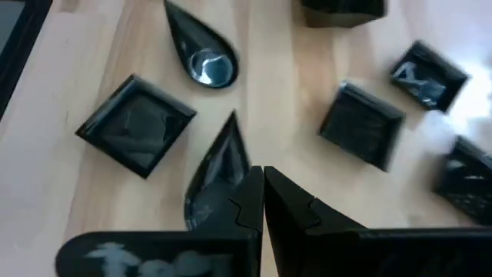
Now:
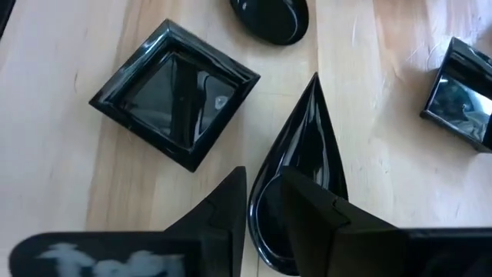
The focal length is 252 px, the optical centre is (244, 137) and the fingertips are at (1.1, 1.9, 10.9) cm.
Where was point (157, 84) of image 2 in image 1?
[126, 118]
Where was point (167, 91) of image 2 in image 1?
[134, 123]
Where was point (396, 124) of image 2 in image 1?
[304, 143]
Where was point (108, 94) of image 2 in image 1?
[89, 127]
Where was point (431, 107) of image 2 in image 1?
[327, 130]
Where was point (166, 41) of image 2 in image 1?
[131, 89]
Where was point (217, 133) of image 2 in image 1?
[164, 152]
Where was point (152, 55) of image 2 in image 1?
[122, 98]
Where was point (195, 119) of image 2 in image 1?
[151, 142]
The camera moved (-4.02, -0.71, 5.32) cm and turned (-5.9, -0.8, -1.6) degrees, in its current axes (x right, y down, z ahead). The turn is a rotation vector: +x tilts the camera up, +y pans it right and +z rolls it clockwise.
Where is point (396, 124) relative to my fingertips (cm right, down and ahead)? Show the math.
Match in image 1: (304, 143)
Lens distortion: small
With the camera's turn undone = (304, 143) rotated by (5.9, 0.8, 1.6) degrees = (308, 119)
Parallax in x = 308 - 396 = -88 px
Pixels from centre = 308 - 244 = 64 px
Depth = (focal length × move right - pixels from centre × move ahead) / parallax = (252 × (-4.02) - 64 × 5.32) / (-88) = (-1013.04 - 340.48) / (-88) = -1353.52 / (-88) = 15.4 cm
Right of the camera = (x - centre x) × depth / focal length = (396 - 244) × 15.4 / 252 = 9.3 cm
Down from the camera = (y - centre y) × depth / focal length = (124 - 137) × 15.4 / 252 = -0.8 cm
Offset = (right, down, depth) - fingertips = (9.3, -0.8, 15.4) - (1.1, 1.9, 10.9) = (8.2, -2.7, 4.5) cm
If I closed now, would that point be between the fingertips? no
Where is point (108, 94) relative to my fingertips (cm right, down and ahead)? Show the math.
Match in image 1: (89, 127)
Lens distortion: small, but the point shifts too little to triangulate reliably
Estimated depth ≈ 12.7 cm
Right of the camera = (x - centre x) × depth / focal length = (108 - 244) × 12.7 / 252 = -6.9 cm
Down from the camera = (y - centre y) × depth / focal length = (94 - 137) × 12.7 / 252 = -2.2 cm
Offset = (right, down, depth) - fingertips = (-6.9, -2.2, 12.7) - (1.1, 1.9, 10.9) = (-8.0, -4.1, 1.8) cm
If I closed now, would that point be between the fingertips? no
